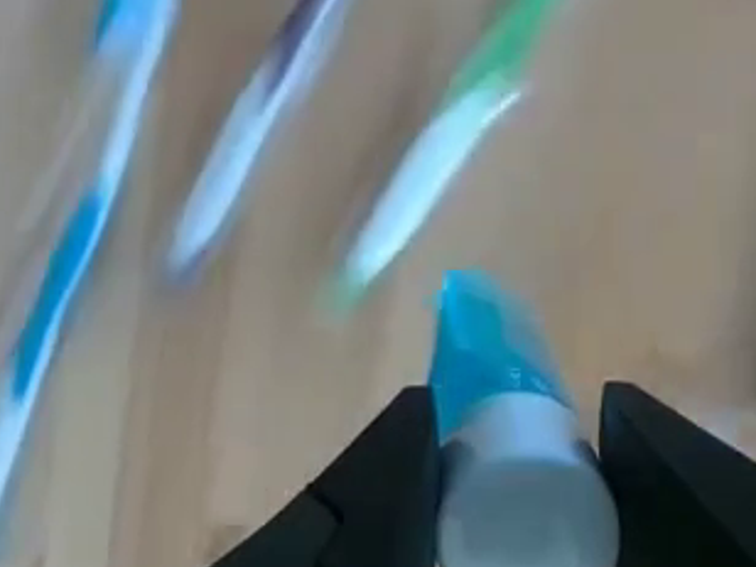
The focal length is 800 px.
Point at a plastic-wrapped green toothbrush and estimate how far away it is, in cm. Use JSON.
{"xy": [487, 82], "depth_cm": 22.5}
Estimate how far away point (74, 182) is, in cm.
22.2
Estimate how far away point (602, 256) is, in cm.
23.3
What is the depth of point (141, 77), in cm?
22.0
